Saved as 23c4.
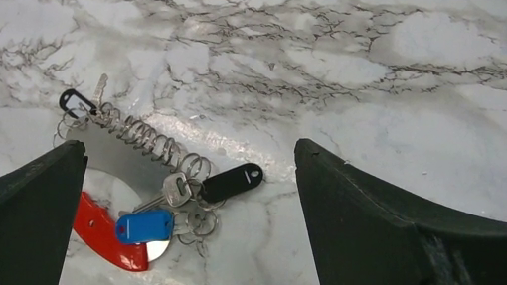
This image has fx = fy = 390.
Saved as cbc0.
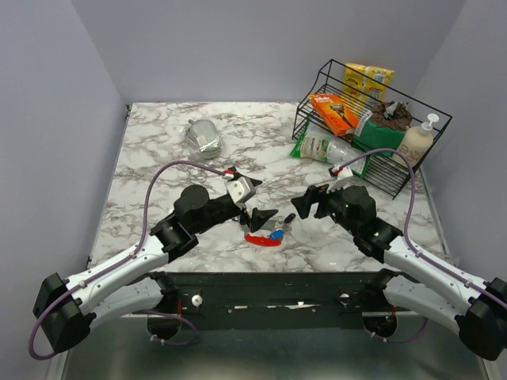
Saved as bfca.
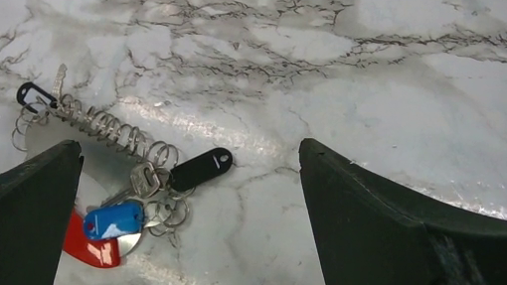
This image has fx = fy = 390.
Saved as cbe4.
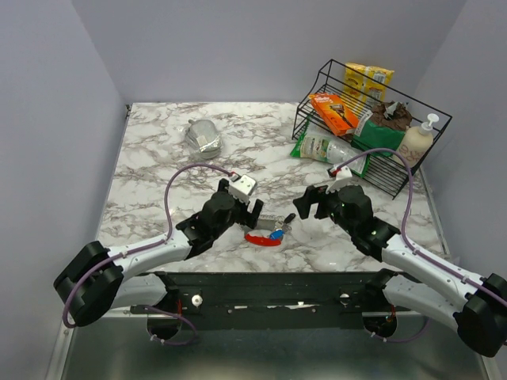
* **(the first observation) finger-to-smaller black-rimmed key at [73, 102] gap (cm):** 25.1
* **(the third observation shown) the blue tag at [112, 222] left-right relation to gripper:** left
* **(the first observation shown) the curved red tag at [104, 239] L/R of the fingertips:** left
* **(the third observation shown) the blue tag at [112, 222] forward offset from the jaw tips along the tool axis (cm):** 3.2
